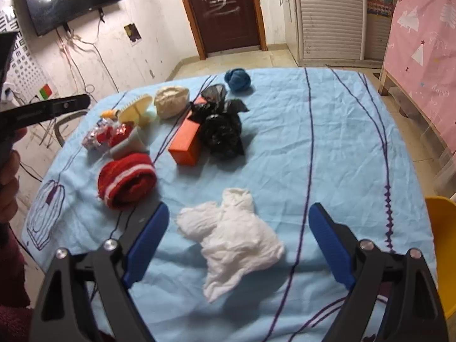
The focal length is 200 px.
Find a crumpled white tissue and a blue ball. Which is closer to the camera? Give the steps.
Crumpled white tissue: at (235, 237), depth ≈ 11.2 cm
Blue ball: at (236, 79), depth ≈ 25.6 cm
Depths: 11.2 < 25.6
Answer: crumpled white tissue
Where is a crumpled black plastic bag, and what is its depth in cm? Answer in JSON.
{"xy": [222, 126], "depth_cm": 18.2}
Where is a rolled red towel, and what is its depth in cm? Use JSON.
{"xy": [127, 180], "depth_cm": 15.7}
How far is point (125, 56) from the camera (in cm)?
128.2
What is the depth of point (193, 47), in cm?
225.2
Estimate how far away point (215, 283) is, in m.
0.096
